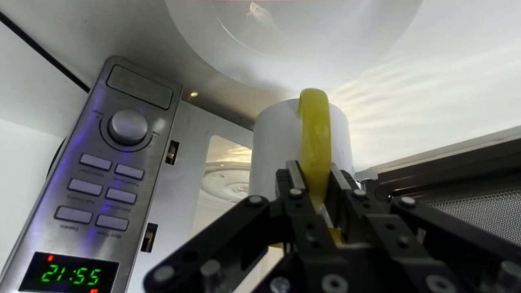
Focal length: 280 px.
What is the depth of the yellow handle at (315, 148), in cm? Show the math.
Actual span ≈ 1.6 cm
Opposite edges: (301, 149), (330, 147)
Span in pixels = sqrt((330 - 301)^2 + (149 - 147)^2) = 29 px
Distance from the camera = focal length * actual span / span in pixels = 280 * 1.6 / 29 = 15.4 cm
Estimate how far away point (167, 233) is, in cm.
27.2
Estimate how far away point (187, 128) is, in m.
0.324
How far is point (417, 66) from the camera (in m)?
0.272
